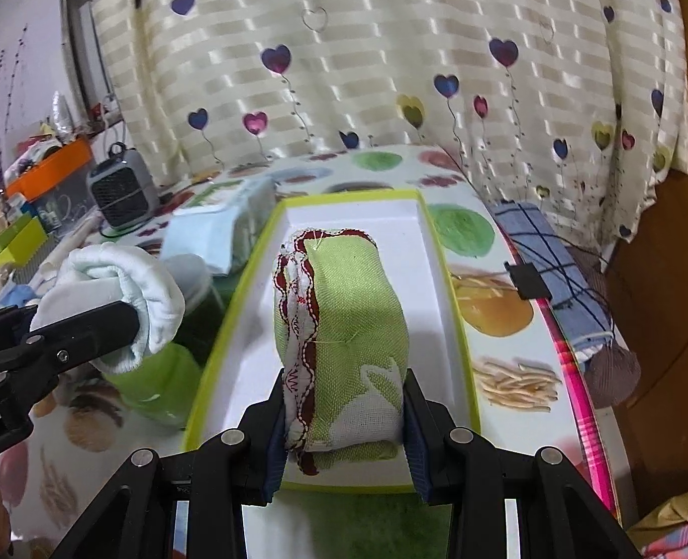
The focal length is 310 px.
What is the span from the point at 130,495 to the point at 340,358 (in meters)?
0.08

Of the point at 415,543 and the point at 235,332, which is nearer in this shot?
the point at 415,543

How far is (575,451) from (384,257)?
0.23 m

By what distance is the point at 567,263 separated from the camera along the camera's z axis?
0.49 meters

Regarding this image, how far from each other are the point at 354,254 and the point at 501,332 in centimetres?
13.8

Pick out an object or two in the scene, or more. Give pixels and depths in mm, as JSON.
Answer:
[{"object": "tray", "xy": [440, 285], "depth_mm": 225}]

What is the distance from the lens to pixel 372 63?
484 millimetres

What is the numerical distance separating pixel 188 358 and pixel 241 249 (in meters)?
0.13

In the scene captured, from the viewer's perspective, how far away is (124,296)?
10.5 centimetres

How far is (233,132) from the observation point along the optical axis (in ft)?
1.83

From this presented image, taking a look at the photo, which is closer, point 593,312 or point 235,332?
point 235,332

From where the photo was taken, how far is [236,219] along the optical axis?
0.888 ft

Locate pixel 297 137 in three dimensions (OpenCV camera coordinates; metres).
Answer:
(-0.097, -0.299, 0.601)

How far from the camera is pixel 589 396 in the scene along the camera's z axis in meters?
0.15

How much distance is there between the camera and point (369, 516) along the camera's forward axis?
4.91 inches

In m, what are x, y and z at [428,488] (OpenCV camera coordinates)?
(0.021, 0.051, 0.062)

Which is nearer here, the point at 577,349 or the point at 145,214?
the point at 577,349

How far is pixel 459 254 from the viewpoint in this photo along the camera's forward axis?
28.1 cm
